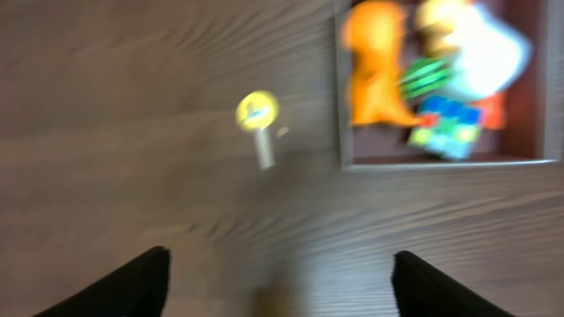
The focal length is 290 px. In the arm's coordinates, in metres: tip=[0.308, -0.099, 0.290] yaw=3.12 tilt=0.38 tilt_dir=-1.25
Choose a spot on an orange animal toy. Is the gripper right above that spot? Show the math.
Orange animal toy: at (373, 31)
Where the gripper would land: (311, 163)
Error right in the image ≈ 0.064 m
Error up in the image ≈ 0.151 m
Image right, in the arm's axes = (cos(yaw), sin(yaw)) = (cos(3.12), sin(3.12)) = (-1.000, 0.022)
Image up, in the arm's axes = (-sin(yaw), cos(yaw)) = (-0.022, -1.000)
Move = error right × image right + error up × image up = 0.064 × (-1.000, 0.022) + 0.151 × (-0.022, -1.000) = (-0.067, -0.150) m
New position = tip + move = (0.308, -0.099) + (-0.067, -0.150) = (0.241, -0.249) m
Length of the move = √((-0.067)² + (-0.150)²) = 0.164 m
Lined up (within 0.02 m)? 0.164 ≥ 0.02, so no
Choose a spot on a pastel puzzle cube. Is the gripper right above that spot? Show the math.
Pastel puzzle cube: at (445, 135)
Where the gripper would land: (311, 163)
Error right in the image ≈ 0.143 m
Error up in the image ≈ 0.042 m
Image right, in the arm's axes = (cos(yaw), sin(yaw)) = (cos(3.12), sin(3.12)) = (-1.000, 0.022)
Image up, in the arm's axes = (-sin(yaw), cos(yaw)) = (-0.022, -1.000)
Move = error right × image right + error up × image up = 0.143 × (-1.000, 0.022) + 0.042 × (-0.022, -1.000) = (-0.144, -0.039) m
New position = tip + move = (0.308, -0.099) + (-0.144, -0.039) = (0.164, -0.138) m
Length of the move = √((-0.144)² + (-0.039)²) = 0.149 m
Lined up (within 0.02 m)? 0.149 ≥ 0.02, so no
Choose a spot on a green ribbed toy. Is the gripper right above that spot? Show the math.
Green ribbed toy: at (427, 75)
Where the gripper would land: (311, 163)
Error right in the image ≈ 0.123 m
Error up in the image ≈ 0.106 m
Image right, in the arm's axes = (cos(yaw), sin(yaw)) = (cos(3.12), sin(3.12)) = (-1.000, 0.022)
Image up, in the arm's axes = (-sin(yaw), cos(yaw)) = (-0.022, -1.000)
Move = error right × image right + error up × image up = 0.123 × (-1.000, 0.022) + 0.106 × (-0.022, -1.000) = (-0.125, -0.103) m
New position = tip + move = (0.308, -0.099) + (-0.125, -0.103) = (0.183, -0.202) m
Length of the move = √((-0.125)² + (-0.103)²) = 0.162 m
Lined up (within 0.02 m)? 0.162 ≥ 0.02, so no
